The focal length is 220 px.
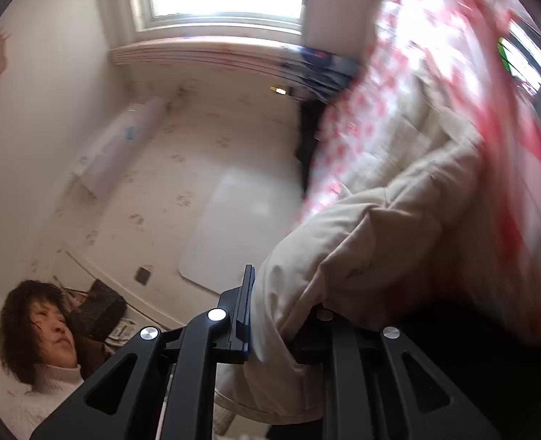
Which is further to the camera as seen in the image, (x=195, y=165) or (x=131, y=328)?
(x=195, y=165)

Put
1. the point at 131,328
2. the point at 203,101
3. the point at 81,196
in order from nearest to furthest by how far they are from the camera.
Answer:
1. the point at 131,328
2. the point at 81,196
3. the point at 203,101

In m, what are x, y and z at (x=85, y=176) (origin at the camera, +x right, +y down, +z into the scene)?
(-1.349, -0.308, 1.175)

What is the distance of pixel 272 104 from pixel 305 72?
0.50 metres

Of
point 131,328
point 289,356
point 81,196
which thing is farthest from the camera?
point 81,196

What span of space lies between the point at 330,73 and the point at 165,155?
132.1cm

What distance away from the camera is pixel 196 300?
1151 mm

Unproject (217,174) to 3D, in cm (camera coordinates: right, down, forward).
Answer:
(-36.4, -31.7, 147.9)

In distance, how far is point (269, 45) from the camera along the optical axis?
3.188 ft

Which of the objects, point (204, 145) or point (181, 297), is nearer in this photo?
point (181, 297)

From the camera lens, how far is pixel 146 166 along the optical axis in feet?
4.92

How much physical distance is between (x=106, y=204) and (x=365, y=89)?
1843 millimetres

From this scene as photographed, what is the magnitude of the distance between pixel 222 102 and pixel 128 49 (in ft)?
3.44

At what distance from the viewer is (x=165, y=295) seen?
1.15 meters

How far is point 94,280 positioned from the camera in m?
1.12

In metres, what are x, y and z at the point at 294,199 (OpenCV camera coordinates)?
(0.149, -0.128, 1.386)

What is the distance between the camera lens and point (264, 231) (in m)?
1.31

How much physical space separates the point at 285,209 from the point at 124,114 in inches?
63.97

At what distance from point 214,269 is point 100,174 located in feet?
3.77

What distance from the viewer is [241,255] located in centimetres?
125.8

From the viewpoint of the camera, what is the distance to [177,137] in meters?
1.62

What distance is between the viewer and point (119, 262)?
1198 mm

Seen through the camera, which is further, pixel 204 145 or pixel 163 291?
pixel 204 145
